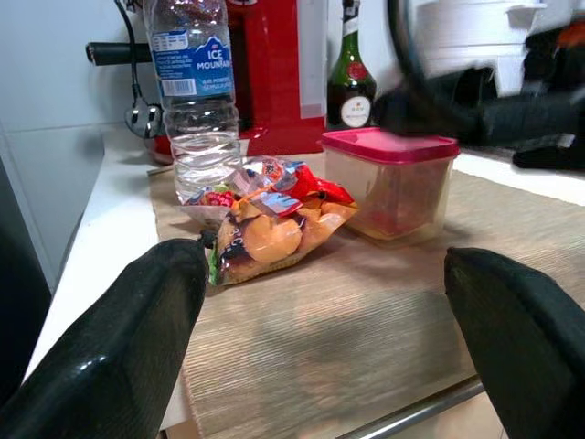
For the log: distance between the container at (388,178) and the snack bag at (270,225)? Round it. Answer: 9 cm
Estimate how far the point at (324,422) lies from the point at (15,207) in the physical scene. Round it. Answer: 55 cm
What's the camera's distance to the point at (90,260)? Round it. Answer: 26 cm
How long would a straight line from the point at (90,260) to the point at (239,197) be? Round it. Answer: 11 cm
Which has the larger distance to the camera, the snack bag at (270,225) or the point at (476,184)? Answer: the point at (476,184)
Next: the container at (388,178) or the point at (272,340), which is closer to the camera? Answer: the point at (272,340)
